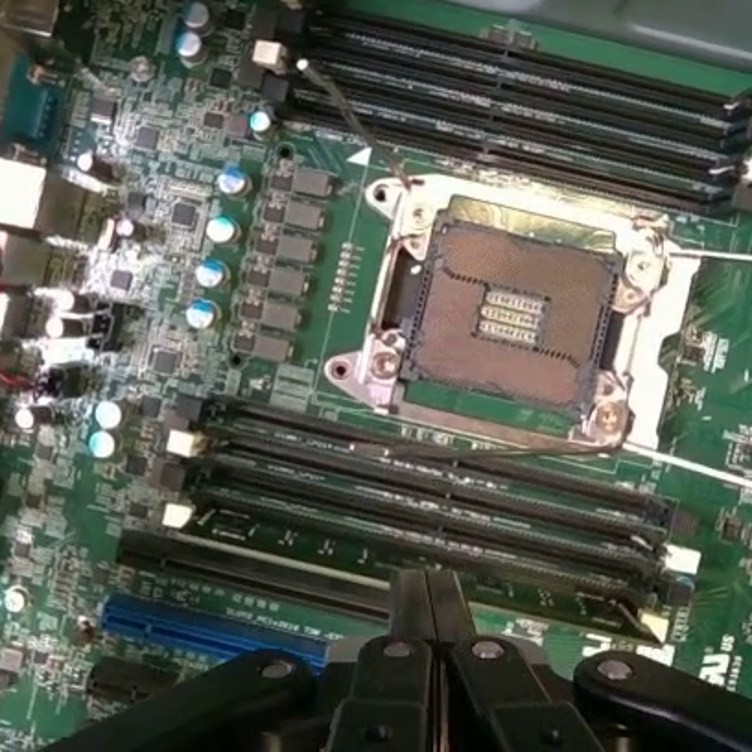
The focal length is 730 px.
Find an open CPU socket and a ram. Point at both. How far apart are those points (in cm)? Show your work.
Open CPU socket: pixel (511, 310), depth ≈ 22.7 cm
Ram: pixel (566, 585), depth ≈ 22.2 cm
Difference across the image ≈ 8.6 cm
Depth difference = 22.7 - 22.2 = 0.5 cm
Distance = sqrt(difference across the image^2 + depth difference^2) = sqrt(8.6^2 + 0.5^2) = 8.6 cm
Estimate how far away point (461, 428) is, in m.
0.23
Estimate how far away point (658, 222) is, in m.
0.23
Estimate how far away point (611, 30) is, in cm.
22.2
